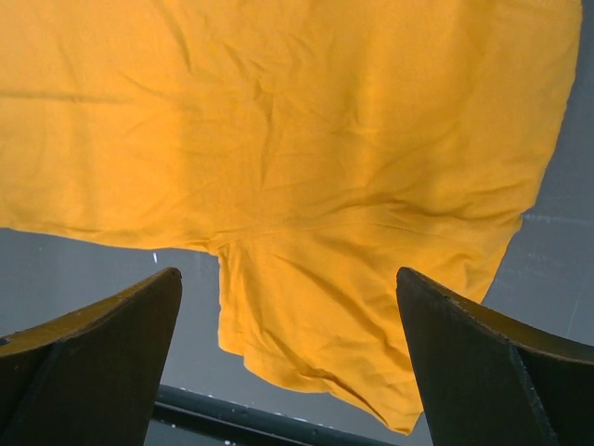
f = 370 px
**Question:** Depth ordering question: the spot at x=533, y=340 in front of the spot at x=420, y=355 relative to the camera? Return a boolean.
**Answer:** true

**Question:** depth check: the spot at x=449, y=98 vs the spot at x=245, y=318, which is farther
Reply in plain English.
**Answer:** Checking the spot at x=449, y=98 against the spot at x=245, y=318, the farther from the camera turns out to be the spot at x=245, y=318.

**Question:** What is the distance between the camera and the spot at x=214, y=309? Reply in plain English.
**Answer:** The z-distance from the camera to the spot at x=214, y=309 is 28.3 cm.

**Question:** What depth would a depth sensor at the camera report for the spot at x=507, y=17? Reply in plain English.
**Answer:** From where the picture was taken, the spot at x=507, y=17 is about 16.8 cm away.

**Question:** Estimate the distance from the camera to the spot at x=340, y=319. Reply in plain English.
**Answer:** The scene depth at the spot at x=340, y=319 is 25.0 cm.

**Question:** How long would a straight line from the spot at x=340, y=319 to the spot at x=533, y=340 be? Reply in plain English.
**Answer:** The real-world distance between the spot at x=340, y=319 and the spot at x=533, y=340 is approximately 17.8 cm.

**Question:** From the spot at x=245, y=318, how far is the spot at x=507, y=17? Reply in plain English.
**Answer:** The straight-line distance between the spot at x=245, y=318 and the spot at x=507, y=17 is 23.6 cm.

